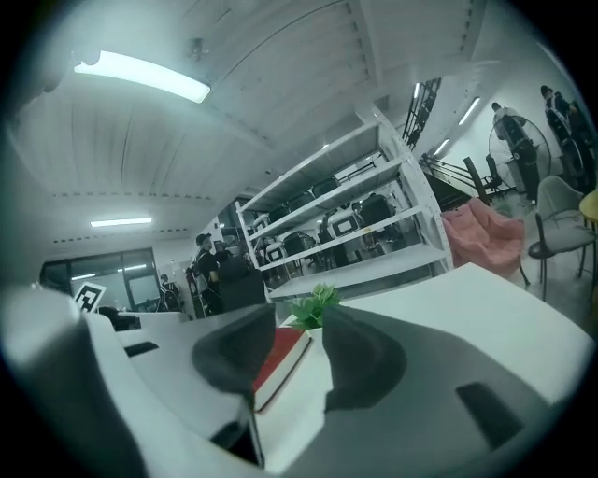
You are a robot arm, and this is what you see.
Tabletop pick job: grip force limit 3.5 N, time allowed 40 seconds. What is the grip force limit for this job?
3.5 N
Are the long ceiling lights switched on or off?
The ceiling lights are switched on.
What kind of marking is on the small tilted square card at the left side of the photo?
A black-and-white geometric pattern
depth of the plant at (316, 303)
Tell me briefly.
0.32 m from the camera.
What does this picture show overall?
A fisheye view from a gripper over a white table with a red item and a green plant, in a room with a large shelf unit, chairs and several people in the background.
